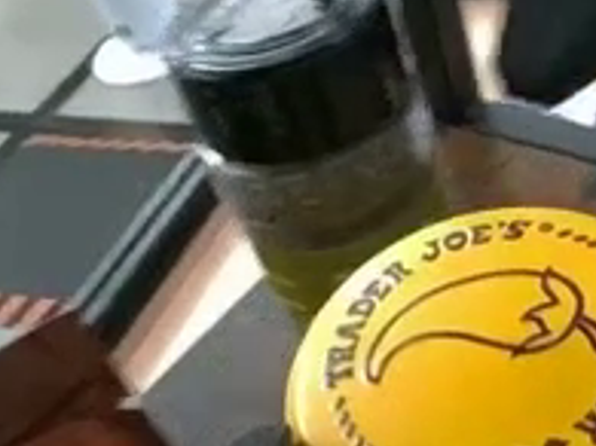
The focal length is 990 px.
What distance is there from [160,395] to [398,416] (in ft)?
0.581

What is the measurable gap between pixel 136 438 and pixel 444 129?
0.219 meters

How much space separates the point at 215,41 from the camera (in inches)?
7.49

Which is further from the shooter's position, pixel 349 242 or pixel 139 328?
pixel 139 328

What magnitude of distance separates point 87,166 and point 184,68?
6.469 ft

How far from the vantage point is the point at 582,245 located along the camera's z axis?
10.8 cm

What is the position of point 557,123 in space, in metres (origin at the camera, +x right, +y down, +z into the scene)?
(0.082, -0.031, 0.307)

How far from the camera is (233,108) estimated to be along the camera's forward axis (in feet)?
0.612

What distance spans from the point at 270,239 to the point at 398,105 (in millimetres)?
37

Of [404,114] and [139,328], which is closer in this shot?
[404,114]

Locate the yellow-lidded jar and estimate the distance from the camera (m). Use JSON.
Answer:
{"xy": [515, 416], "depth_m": 0.095}

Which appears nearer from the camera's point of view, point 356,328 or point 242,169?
point 356,328

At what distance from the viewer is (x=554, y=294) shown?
10.4 centimetres

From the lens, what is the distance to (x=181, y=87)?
0.626ft

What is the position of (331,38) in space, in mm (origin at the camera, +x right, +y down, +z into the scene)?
(7, -33, 181)

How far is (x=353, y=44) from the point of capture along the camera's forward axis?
183 millimetres

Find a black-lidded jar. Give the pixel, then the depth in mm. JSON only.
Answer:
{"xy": [301, 84], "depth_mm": 182}

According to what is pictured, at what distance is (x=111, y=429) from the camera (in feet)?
0.391

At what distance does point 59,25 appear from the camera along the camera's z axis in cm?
266.6
